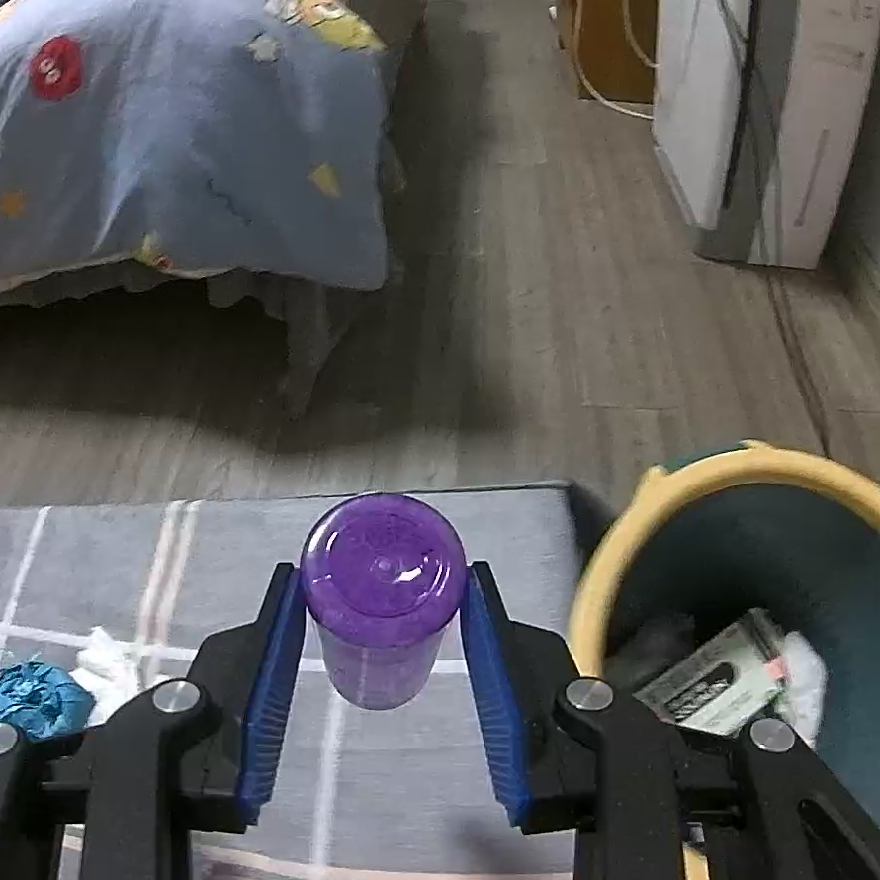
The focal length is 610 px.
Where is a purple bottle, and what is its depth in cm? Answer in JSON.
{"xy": [381, 580], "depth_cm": 11.3}
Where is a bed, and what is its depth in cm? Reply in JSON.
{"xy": [74, 116], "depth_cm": 52.3}
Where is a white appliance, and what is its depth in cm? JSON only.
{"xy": [766, 86], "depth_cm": 58.1}
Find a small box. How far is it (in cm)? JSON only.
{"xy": [717, 669], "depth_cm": 38.5}
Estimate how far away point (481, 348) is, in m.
0.767
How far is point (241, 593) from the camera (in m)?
0.354
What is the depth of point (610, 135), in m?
1.106
